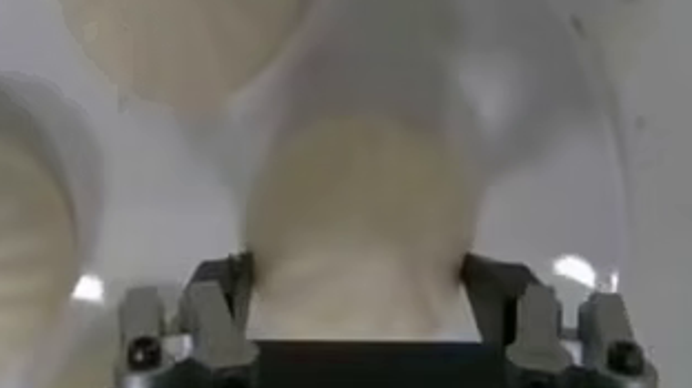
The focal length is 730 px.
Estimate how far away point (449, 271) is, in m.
0.23
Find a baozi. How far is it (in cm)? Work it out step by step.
Location: (360, 227)
Opposite edges: (247, 227), (473, 227)
Apparent span = 473 - 247 = 226 px
Actual span: about 7.3 cm
Depth = focal length * actual span / apparent span = 730 * 7.3 / 226 = 23.6 cm
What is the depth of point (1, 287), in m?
0.23
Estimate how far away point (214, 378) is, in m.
0.14
